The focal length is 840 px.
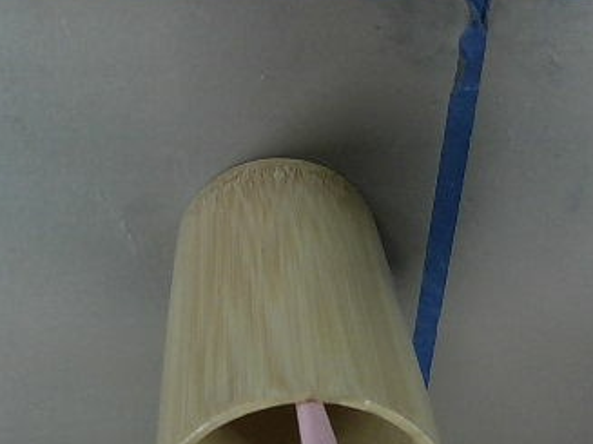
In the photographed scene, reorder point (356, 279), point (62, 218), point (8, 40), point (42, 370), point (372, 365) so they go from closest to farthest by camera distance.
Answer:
point (372, 365) → point (356, 279) → point (8, 40) → point (62, 218) → point (42, 370)

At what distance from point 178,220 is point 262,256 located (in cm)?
7.7

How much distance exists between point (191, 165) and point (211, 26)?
0.183 feet

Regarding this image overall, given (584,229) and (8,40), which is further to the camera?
(584,229)

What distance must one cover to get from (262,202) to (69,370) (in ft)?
0.45

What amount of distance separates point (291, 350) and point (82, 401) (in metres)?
0.19

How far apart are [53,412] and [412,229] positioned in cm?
18.1

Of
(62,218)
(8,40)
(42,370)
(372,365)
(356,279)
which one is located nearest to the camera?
(372,365)

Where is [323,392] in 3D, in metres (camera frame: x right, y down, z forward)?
(0.007, 0.042, 0.209)

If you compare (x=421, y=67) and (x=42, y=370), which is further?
(x=42, y=370)

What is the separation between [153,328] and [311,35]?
0.14 metres

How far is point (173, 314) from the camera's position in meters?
0.27

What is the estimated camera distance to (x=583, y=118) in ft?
1.03

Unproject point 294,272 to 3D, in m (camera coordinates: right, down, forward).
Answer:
(-0.001, 0.015, 0.251)

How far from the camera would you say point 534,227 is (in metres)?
0.34

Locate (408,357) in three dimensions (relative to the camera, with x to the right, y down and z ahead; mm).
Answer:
(32, 39, 247)

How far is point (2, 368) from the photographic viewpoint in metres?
0.36

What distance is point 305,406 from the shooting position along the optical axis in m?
0.21

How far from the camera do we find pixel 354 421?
288 mm

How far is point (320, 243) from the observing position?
10.54 inches

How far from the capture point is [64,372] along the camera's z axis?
0.36 m

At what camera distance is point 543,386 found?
1.267 feet

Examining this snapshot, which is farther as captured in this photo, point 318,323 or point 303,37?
point 303,37
